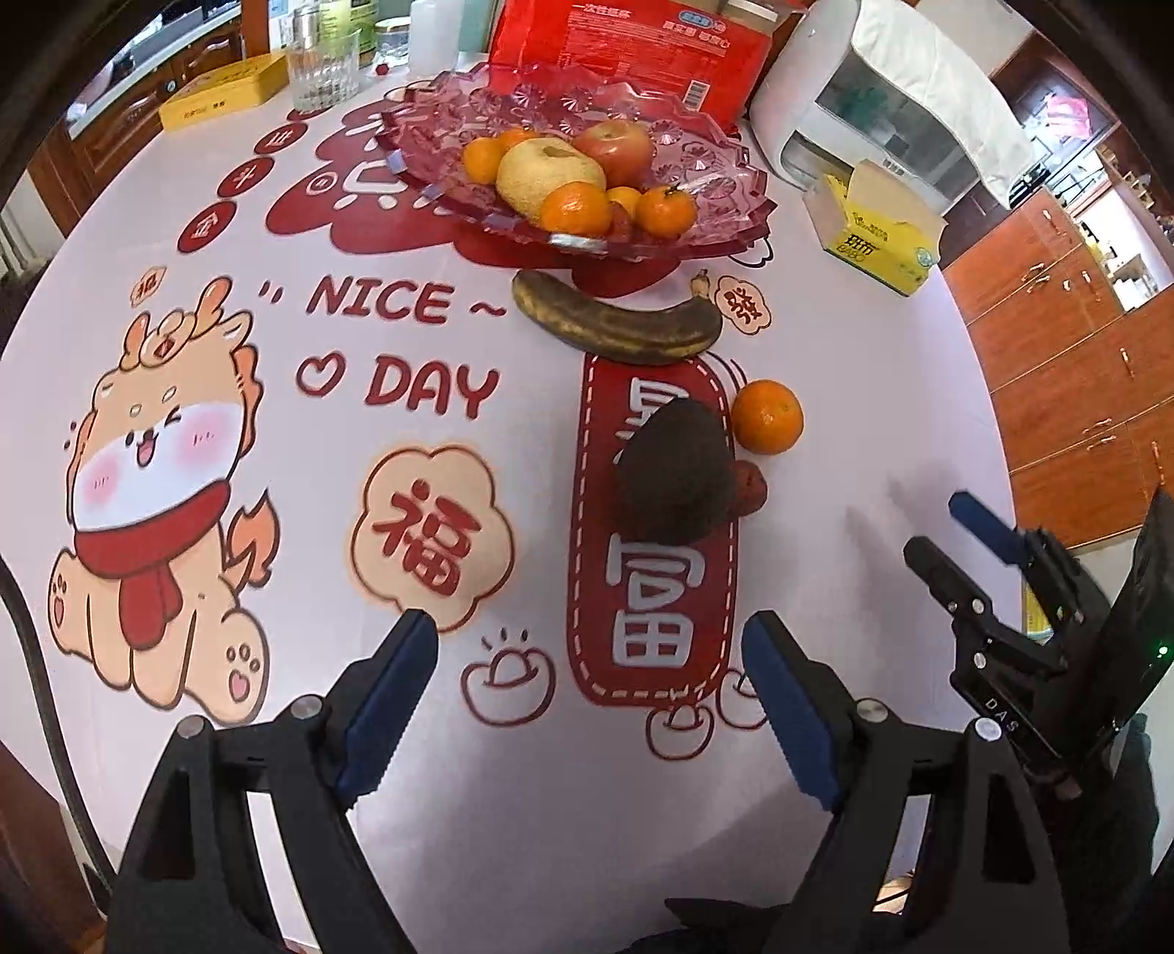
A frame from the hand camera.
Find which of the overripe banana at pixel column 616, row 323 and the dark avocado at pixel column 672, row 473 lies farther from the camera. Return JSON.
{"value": "overripe banana"}

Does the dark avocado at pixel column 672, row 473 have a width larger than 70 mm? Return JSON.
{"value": false}

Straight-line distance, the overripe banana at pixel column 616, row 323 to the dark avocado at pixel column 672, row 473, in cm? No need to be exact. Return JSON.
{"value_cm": 9}

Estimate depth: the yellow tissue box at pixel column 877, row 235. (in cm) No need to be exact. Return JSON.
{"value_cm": 32}

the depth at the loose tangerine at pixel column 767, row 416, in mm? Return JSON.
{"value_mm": 236}

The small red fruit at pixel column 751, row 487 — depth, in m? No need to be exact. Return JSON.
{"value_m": 0.23}

